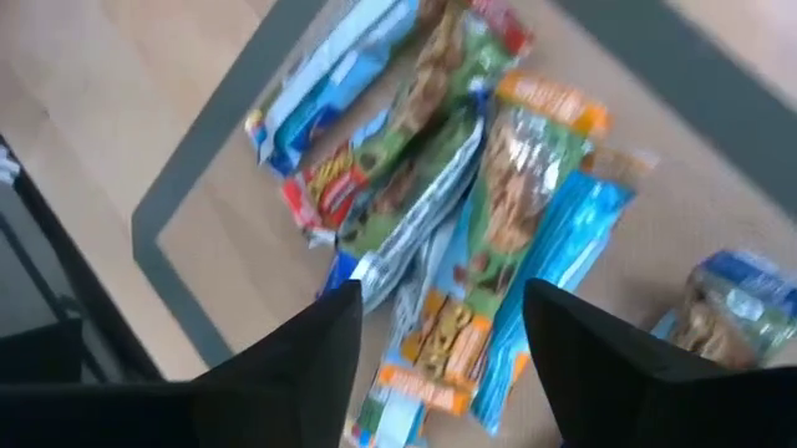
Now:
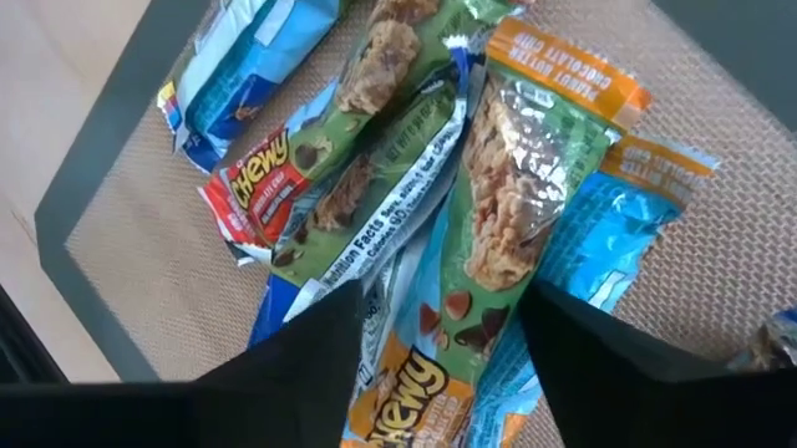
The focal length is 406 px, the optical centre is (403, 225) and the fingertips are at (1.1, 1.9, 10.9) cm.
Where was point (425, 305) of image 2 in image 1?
[456, 265]
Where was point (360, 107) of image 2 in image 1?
[408, 127]
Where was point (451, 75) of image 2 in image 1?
[472, 105]
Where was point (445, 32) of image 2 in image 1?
[467, 76]
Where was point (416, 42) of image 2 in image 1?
[447, 83]
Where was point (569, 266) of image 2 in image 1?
[560, 237]
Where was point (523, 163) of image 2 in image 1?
[524, 166]
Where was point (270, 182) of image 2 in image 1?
[339, 181]
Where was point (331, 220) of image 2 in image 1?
[387, 206]
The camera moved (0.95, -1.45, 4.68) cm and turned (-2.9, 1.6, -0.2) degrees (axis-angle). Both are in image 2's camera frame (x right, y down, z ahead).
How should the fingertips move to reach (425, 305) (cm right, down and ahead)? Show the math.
Match in image 1: (456, 265)
Lens distortion: small
Without the rotation = (456, 265) rotated by (2.9, -1.6, 0.2) degrees = (444, 244)
Shift in y = 244 - 305 = -61 px
Pixels from centre = 244 - 225 = 19 px
Depth = (focal length × move down - pixels from centre × move ahead) / shift = (406 × (-1.45) - 19 × 4.68) / (-61) = (-588.7 - 88.92) / (-61) = -677.62 / (-61) = 11.1 cm
Right of the camera = (x - centre x) × depth / focal length = (425 - 403) × 11.1 / 406 = 0.6 cm
Down from the camera = (y - centre y) × depth / focal length = (305 - 225) × 11.1 / 406 = 2.2 cm
From the fingertips = (right, down, depth) - fingertips = (0.6, 2.2, 11.1) - (1.1, 1.9, 10.9) = (-0.5, 0.3, 0.2) cm
Between the fingers? yes
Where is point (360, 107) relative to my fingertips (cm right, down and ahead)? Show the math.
Match in image 1: (408, 127)
Lens distortion: small
Without the rotation = (408, 127) rotated by (2.9, -1.6, 0.2) degrees = (397, 105)
Shift in x = 397 - 360 = 37 px
Pixels from centre = 397 - 403 = -6 px
Depth = (focal length × move right - pixels from centre × move ahead) / shift = (406 × 0.95 - (-6) × 4.68) / 37 = (385.7 - (-28.08)) / 37 = 413.78 / 37 = 11.2 cm
Right of the camera = (x - centre x) × depth / focal length = (360 - 403) × 11.2 / 406 = -1.2 cm
Down from the camera = (y - centre y) × depth / focal length = (107 - 225) × 11.2 / 406 = -3.3 cm
From the fingertips = (right, down, depth) - fingertips = (-1.2, -3.3, 11.2) - (1.1, 1.9, 10.9) = (-2.3, -5.2, 0.3) cm
Between the fingers? no
